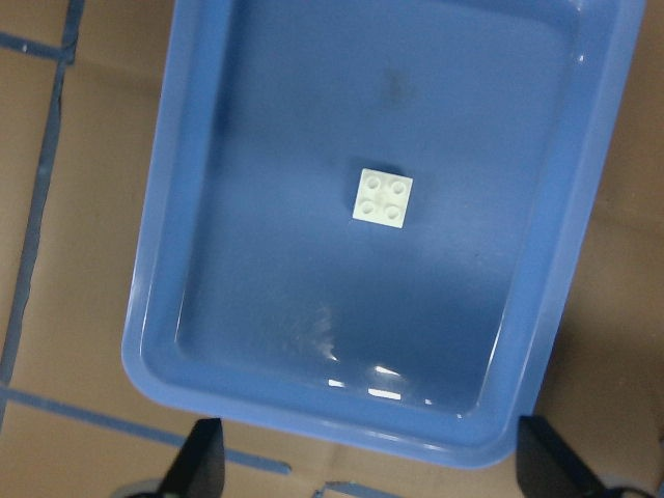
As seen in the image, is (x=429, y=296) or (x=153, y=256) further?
(x=429, y=296)

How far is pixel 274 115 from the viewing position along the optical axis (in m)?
0.341

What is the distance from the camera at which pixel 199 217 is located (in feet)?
1.126

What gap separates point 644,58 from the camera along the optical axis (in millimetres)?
329

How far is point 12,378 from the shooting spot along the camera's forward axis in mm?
373

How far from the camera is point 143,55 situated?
34.0 cm

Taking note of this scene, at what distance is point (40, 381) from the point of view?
0.373 meters

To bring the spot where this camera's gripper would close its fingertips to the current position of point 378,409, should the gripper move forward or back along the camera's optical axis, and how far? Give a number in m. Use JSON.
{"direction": "forward", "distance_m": 0.181}

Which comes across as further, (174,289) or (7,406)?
(7,406)

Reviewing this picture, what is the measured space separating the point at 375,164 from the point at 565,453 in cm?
25.0

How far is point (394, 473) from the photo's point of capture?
0.371 meters

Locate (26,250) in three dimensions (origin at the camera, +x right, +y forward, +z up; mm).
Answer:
(-231, 360, 0)

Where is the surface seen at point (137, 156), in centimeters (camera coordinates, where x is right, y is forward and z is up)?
(-14.3, 34.9, 6.9)

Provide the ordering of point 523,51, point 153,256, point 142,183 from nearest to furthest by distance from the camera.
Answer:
1. point 153,256
2. point 523,51
3. point 142,183

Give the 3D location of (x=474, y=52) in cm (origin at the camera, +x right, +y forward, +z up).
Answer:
(9.6, 33.0, 13.7)

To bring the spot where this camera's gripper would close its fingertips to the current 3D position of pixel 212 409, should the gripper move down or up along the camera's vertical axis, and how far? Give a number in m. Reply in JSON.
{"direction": "down", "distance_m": 0.043}

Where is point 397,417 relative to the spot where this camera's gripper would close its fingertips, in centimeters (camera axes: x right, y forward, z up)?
(3.2, 17.6, -5.9)

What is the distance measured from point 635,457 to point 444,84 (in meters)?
0.314

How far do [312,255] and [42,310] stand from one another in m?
0.211

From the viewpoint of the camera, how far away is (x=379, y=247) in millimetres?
350

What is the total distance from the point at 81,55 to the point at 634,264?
16.68 inches

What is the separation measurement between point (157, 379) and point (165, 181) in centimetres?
12.6

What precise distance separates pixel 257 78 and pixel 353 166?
3.58 inches

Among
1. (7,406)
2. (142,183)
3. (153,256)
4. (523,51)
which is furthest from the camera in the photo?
(7,406)

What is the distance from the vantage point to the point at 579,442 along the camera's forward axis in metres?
0.365

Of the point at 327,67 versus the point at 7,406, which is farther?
the point at 7,406

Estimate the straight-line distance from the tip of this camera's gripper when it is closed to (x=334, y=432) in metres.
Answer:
0.158
